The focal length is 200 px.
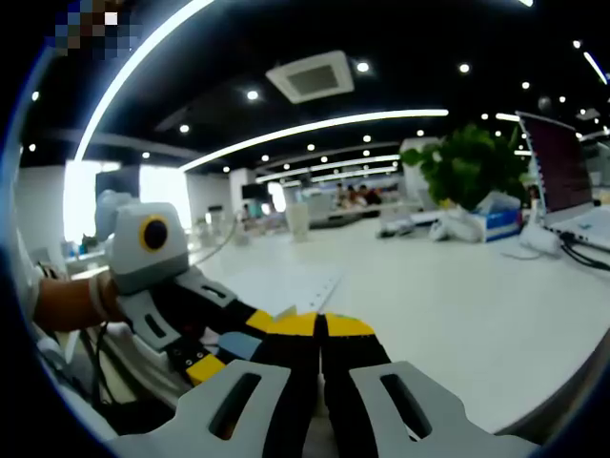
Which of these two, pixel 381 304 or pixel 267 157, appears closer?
pixel 381 304

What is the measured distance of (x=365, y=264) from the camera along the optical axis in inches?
13.43

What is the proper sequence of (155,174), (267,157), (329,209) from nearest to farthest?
(329,209)
(155,174)
(267,157)

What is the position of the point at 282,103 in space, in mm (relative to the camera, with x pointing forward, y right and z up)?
(3235, -618, 2180)

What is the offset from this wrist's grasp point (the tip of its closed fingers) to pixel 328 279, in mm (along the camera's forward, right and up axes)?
(170, 7, -30)

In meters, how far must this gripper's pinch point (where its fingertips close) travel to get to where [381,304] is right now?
0.092

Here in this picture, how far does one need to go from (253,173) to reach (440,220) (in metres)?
6.004

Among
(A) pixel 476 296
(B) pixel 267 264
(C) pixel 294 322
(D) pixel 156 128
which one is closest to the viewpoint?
(C) pixel 294 322

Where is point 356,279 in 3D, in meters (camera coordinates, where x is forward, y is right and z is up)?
(0.280, 0.058, -0.081)

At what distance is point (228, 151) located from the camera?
455.4 centimetres

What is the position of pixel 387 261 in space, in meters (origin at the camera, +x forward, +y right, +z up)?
(0.333, 0.123, -0.068)

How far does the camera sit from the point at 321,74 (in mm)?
2223

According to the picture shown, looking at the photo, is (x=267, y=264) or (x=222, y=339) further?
(x=267, y=264)

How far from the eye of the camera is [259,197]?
4470 mm

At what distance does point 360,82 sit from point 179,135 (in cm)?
387.2

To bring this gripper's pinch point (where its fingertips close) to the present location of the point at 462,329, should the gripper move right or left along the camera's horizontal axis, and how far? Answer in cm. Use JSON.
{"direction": "right", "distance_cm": 10.6}

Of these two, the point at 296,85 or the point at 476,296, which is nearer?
the point at 476,296

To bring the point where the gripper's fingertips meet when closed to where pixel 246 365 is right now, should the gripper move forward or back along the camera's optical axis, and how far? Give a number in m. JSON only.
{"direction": "back", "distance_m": 0.073}

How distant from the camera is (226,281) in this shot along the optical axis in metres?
0.330

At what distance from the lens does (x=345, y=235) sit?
0.705 m

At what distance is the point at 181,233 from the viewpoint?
14.2cm

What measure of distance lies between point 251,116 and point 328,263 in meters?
4.062

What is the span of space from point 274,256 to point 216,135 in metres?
4.564

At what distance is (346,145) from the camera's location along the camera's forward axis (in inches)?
217.99

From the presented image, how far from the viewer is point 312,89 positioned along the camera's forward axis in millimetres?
2571

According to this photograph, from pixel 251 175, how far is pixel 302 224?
5.633 meters

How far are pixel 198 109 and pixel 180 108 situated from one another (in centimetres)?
35.6
